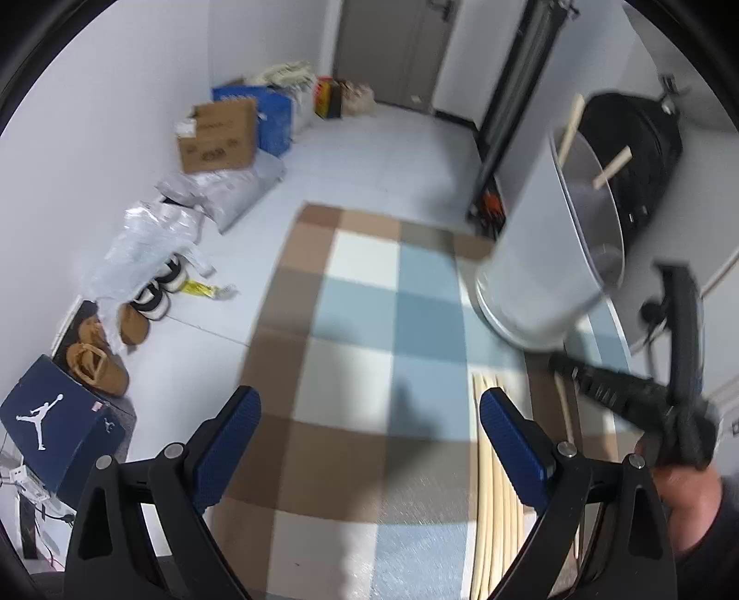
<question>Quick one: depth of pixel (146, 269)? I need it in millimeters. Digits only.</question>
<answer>538</answer>
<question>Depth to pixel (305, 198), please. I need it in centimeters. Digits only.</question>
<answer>96.5</answer>
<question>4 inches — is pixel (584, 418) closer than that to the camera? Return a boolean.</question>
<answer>false</answer>
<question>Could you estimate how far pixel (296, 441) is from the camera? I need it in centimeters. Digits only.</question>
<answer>16.5</answer>
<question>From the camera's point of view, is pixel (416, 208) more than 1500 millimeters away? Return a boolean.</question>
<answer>false</answer>
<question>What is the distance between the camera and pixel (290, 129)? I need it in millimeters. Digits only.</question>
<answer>1069</answer>
